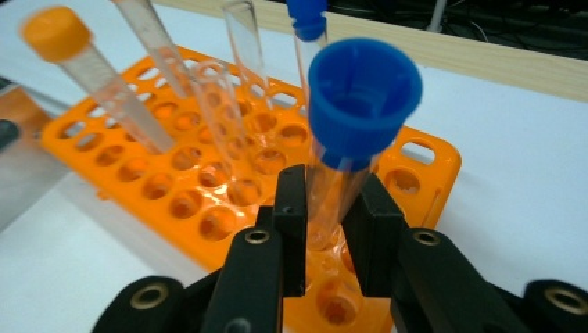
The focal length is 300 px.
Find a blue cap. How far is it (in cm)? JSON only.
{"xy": [364, 78], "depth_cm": 5.4}
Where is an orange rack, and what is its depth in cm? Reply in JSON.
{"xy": [168, 186], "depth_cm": 16.8}
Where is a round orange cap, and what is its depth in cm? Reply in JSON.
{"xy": [56, 32], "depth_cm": 11.0}
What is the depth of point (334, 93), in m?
0.06
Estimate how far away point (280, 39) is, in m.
0.33
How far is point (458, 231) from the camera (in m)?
0.18
